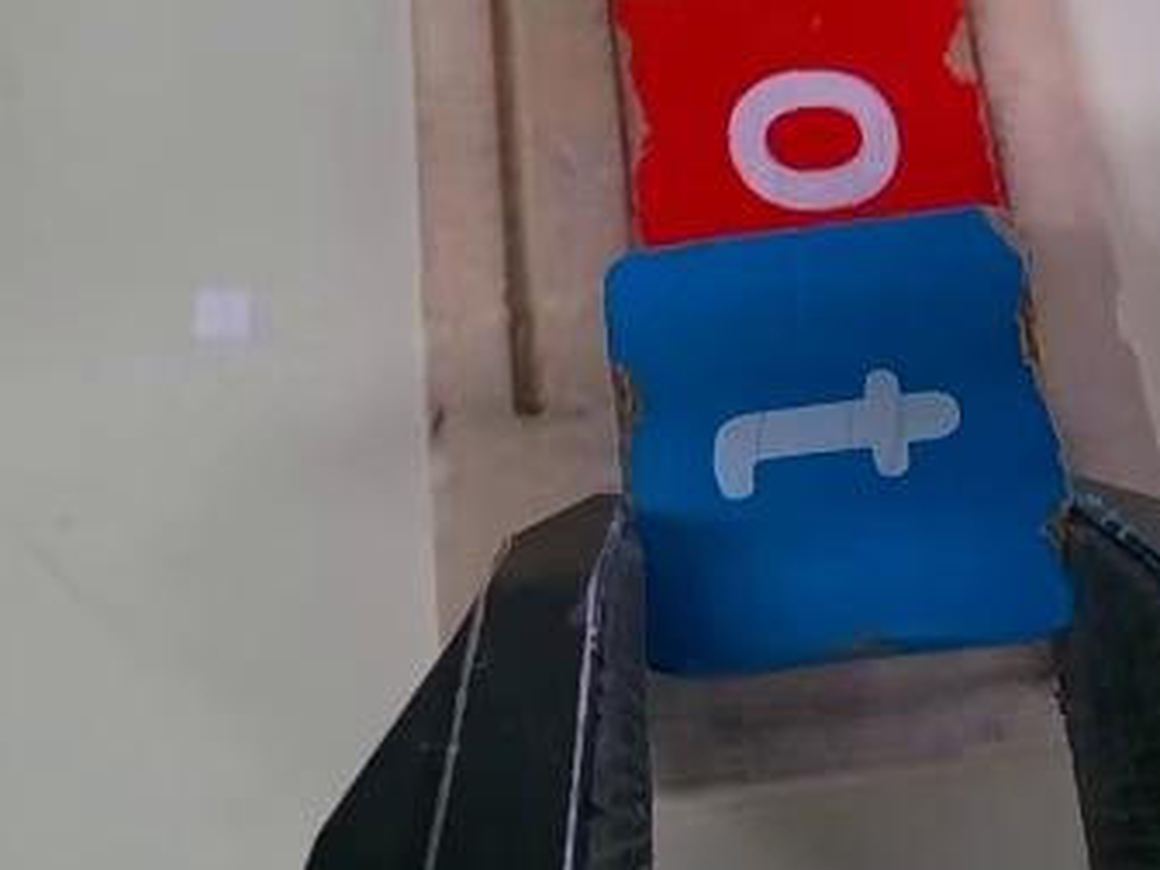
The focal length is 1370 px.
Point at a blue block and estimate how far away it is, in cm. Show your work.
Position in the image: (868, 523)
Endpoints: (629, 470), (1047, 416)
Span in pixels = sqrt((1047 - 629)**2 + (470 - 416)**2) = 421 px
True span ~ 3.0 cm
Distance = focal length * true span / span in pixels = 1370 * 3.0 / 421 = 9.8 cm
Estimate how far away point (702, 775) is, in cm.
10.7
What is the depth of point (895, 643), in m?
0.093
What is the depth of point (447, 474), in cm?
12.0
